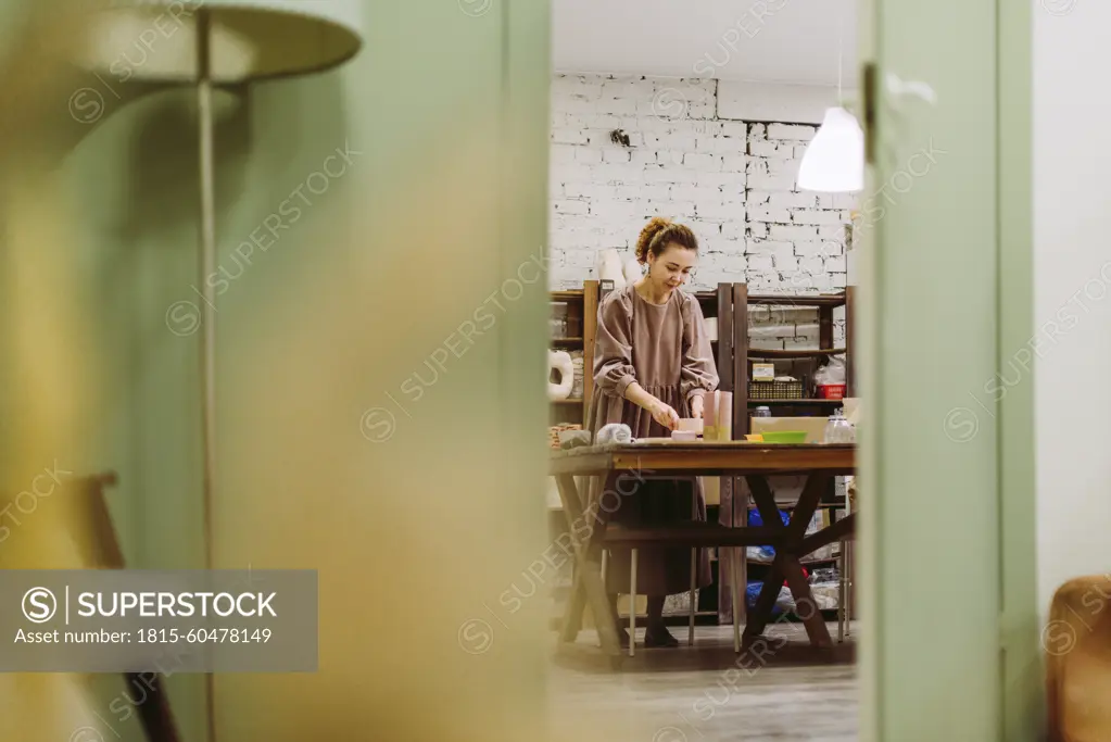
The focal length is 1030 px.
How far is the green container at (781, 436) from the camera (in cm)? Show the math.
Edge pixels: (761, 437), (806, 437)
Real size: about 15.6 cm
Apparent size = 806 - 761 = 45 px
Distance from the camera = focal length * real size / apparent size = 1030 * 15.6 / 45 = 357.1 cm
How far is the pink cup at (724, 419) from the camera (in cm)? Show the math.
Edge pixels: (725, 391), (724, 441)
Real size: about 17.0 cm
Apparent size = sqrt((725 - 724)^2 + (441 - 391)^2) = 50 px
Distance from the camera = focal length * real size / apparent size = 1030 * 17.0 / 50 = 350.2 cm
